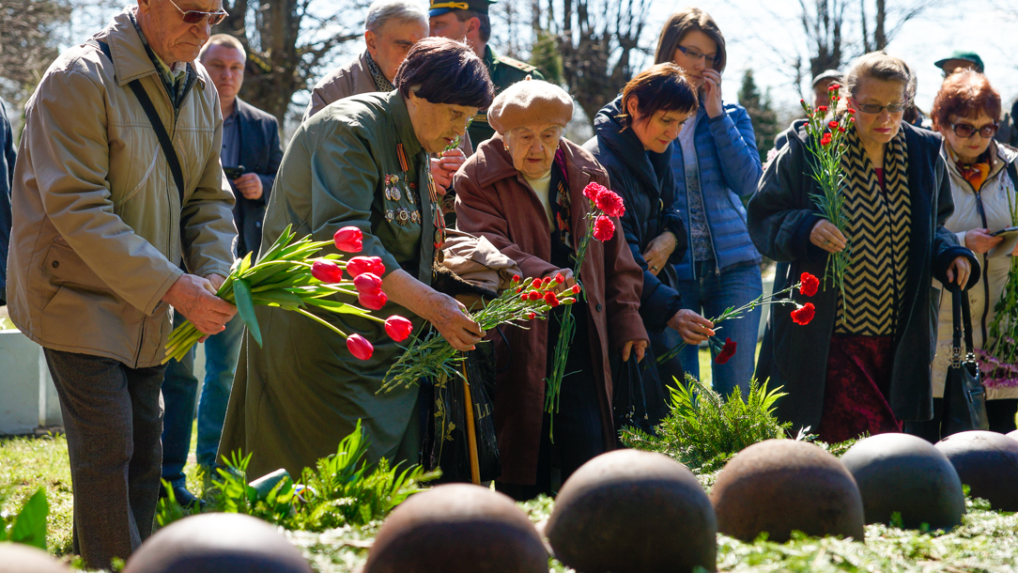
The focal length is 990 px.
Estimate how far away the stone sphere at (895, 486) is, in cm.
238.5
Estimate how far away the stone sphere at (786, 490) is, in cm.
208.2
